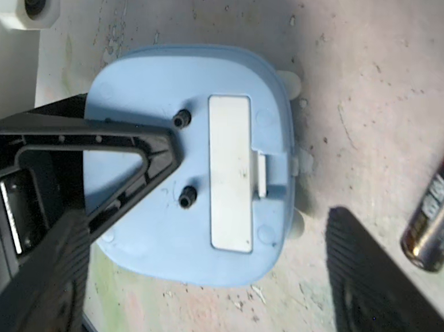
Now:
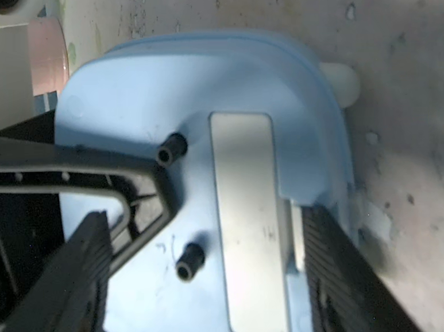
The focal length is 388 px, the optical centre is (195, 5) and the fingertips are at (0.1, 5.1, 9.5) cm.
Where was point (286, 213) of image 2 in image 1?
[255, 160]
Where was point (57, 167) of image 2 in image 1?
[92, 131]
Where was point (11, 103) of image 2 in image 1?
[21, 91]
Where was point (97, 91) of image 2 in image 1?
[123, 79]
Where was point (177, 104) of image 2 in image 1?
[184, 89]
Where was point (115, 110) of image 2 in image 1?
[137, 93]
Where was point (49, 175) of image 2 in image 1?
[85, 138]
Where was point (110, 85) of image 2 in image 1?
[134, 75]
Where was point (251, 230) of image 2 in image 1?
[231, 173]
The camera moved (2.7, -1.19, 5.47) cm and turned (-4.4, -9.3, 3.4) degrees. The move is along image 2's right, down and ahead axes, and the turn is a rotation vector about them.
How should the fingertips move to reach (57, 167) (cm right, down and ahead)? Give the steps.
In image 1: (92, 131)
Lens distortion: small
With the camera's turn undone = (92, 131) rotated by (4.4, 9.3, -3.4) degrees = (165, 100)
Shift in x = 165 - 57 = 108 px
Pixels from centre = 165 - 195 = -30 px
Depth = (focal length * move right - pixels from centre * move ahead) / shift = (388 * 2.7 - (-30) * 5.47) / 108 = (1047.6 - (-164.1)) / 108 = 1211.7 / 108 = 11.2 cm
Right of the camera ~ -4.0 cm
Down from the camera ~ 4.4 cm
Offset = (right, down, depth) - fingertips = (-4.0, 4.4, 11.2) - (0.1, 5.1, 9.5) = (-4.1, -0.7, 1.7) cm
Is that point where the fingertips would close? no
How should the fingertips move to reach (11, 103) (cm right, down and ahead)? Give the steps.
In image 1: (21, 91)
Lens distortion: small
With the camera's turn undone = (21, 91) rotated by (4.4, 9.3, -3.4) degrees = (98, 64)
Shift in x = 98 - 11 = 87 px
Pixels from centre = 98 - 195 = -97 px
Depth = (focal length * move right - pixels from centre * move ahead) / shift = (388 * 2.7 - (-97) * 5.47) / 87 = (1047.6 - (-530.59)) / 87 = 1578.19 / 87 = 18.1 cm
Right of the camera ~ -8.6 cm
Down from the camera ~ 4.3 cm
Offset = (right, down, depth) - fingertips = (-8.6, 4.3, 18.1) - (0.1, 5.1, 9.5) = (-8.7, -0.8, 8.6) cm
Is that point where the fingertips would close? no
